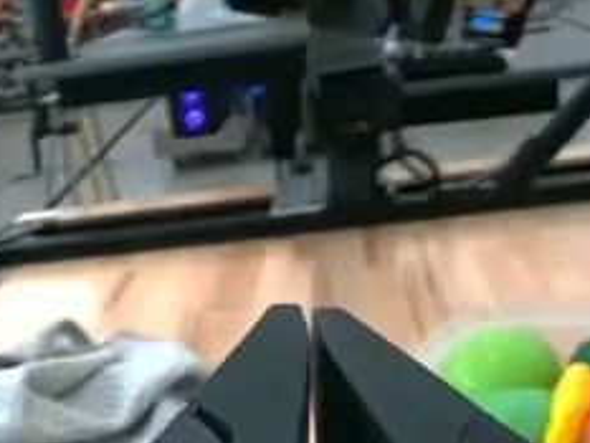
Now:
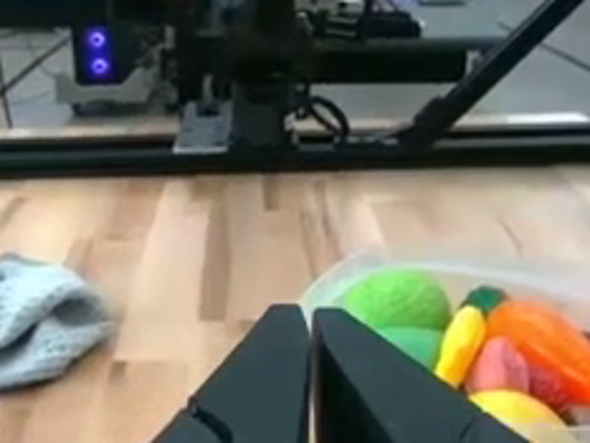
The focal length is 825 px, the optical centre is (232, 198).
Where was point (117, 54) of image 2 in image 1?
[212, 106]
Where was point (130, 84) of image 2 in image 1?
[225, 132]
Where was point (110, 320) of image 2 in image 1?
hidden
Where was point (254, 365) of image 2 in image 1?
on the gripper
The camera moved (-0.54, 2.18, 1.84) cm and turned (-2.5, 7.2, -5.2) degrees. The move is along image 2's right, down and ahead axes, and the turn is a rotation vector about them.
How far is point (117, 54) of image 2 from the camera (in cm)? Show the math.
Same point in image 1: (212, 106)
Lens distortion: small
Without the rotation = (212, 106) rotated by (2.5, -7.2, 5.2) degrees = (117, 62)
Shift in y = 62 − 54 = 8 px, too small to triangulate
Depth ≈ 301.7 cm
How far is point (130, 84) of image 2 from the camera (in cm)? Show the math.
Same point in image 1: (225, 132)
Lens distortion: small
Without the rotation = (225, 132) rotated by (2.5, -7.2, 5.2) degrees = (128, 90)
Shift in y = 90 − 84 = 6 px, too small to triangulate
Depth ≈ 317.8 cm
